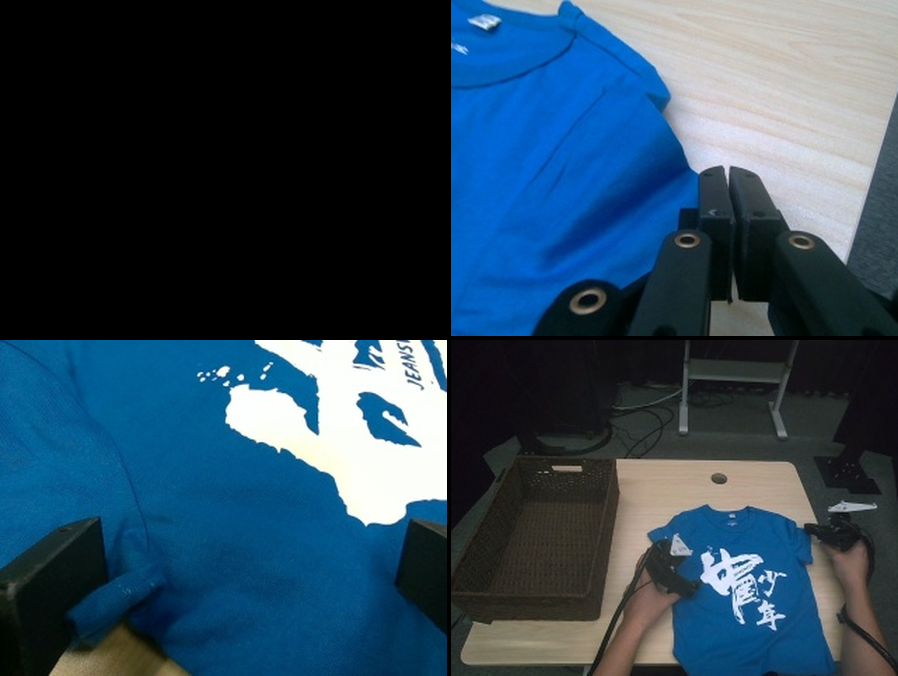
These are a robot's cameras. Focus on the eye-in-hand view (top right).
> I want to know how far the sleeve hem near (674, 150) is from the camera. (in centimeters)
11
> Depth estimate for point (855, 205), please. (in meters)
0.11
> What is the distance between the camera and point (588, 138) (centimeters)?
14
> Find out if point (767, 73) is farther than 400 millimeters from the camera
No
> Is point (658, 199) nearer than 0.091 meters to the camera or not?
No
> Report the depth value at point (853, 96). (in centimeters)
14
